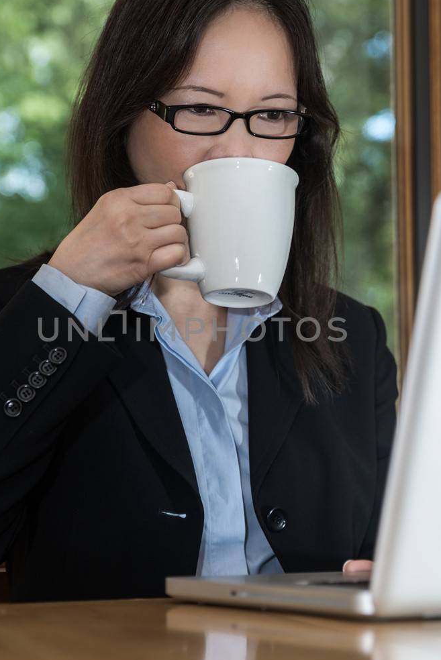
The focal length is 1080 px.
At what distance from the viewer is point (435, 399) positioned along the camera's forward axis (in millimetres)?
584

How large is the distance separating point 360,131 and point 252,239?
116 centimetres

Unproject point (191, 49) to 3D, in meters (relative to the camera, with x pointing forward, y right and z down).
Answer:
(1.30, -0.03, -0.34)

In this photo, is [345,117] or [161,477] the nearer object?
[161,477]

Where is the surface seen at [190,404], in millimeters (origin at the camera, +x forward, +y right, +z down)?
(1269, -35, 87)

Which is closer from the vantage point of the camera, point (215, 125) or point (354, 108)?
point (215, 125)

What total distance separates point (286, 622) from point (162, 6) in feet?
2.87

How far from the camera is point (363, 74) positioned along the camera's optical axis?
2124 mm

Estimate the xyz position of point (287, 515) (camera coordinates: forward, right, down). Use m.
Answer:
(1.18, 0.07, 0.20)

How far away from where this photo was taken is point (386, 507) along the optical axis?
1.97ft

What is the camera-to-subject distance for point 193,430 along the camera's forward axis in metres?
1.25

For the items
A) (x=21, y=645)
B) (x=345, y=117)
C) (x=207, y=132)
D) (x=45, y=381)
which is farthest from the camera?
(x=345, y=117)

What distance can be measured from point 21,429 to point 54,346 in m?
0.09

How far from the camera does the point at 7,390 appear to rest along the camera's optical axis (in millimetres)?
1030

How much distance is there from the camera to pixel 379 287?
7.02ft

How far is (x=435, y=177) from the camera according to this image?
2143mm

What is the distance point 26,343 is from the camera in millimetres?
1025

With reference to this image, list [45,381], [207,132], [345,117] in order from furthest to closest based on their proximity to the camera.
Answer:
[345,117] → [207,132] → [45,381]

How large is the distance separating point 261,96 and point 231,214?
30 centimetres

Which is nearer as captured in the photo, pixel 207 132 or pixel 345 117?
pixel 207 132

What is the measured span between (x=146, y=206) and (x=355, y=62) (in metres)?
1.20

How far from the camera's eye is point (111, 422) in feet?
4.02

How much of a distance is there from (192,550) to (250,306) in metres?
0.27
